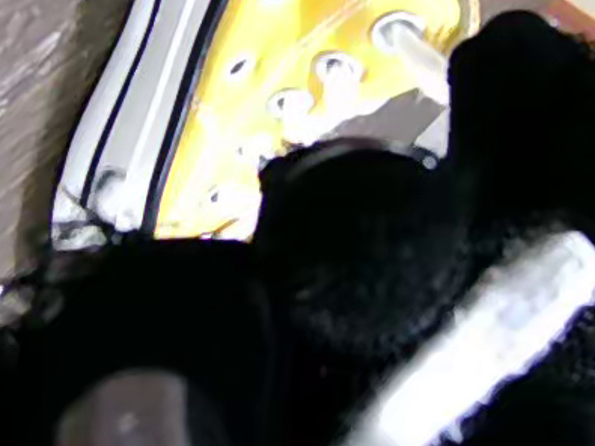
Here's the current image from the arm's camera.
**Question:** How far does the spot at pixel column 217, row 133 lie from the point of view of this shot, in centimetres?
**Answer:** 20.0 centimetres

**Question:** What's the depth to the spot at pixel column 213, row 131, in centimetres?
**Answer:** 19.9 centimetres

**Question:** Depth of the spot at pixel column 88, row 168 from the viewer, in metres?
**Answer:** 0.221 metres

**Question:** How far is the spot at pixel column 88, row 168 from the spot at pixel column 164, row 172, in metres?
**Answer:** 0.027 metres

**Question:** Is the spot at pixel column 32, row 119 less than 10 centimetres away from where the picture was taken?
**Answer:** no

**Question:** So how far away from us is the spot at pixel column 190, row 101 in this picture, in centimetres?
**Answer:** 18.8 centimetres

